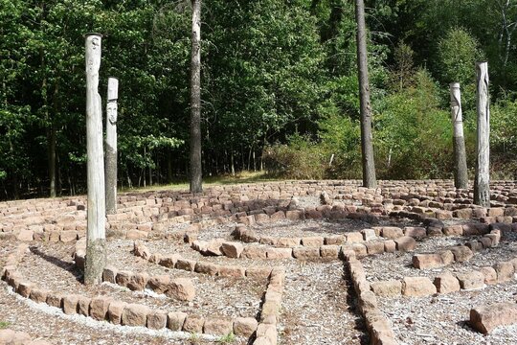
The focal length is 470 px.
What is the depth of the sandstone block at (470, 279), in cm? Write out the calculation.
Endpoints: (456, 276), (484, 276)
Real span ≈ 26.5 cm
Span in the image = 484 - 456 = 28 px
Depth = focal length * real span / span in the image = 470 * 26.5 / 28 = 444.8 cm
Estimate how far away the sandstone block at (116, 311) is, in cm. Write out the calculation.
Endpoints: (119, 301), (113, 323)
Real span ≈ 20.1 cm
Span in the image = sqrt((119 - 113)^2 + (323 - 301)^2) = 23 px
Depth = focal length * real span / span in the image = 470 * 20.1 / 23 = 410.7 cm
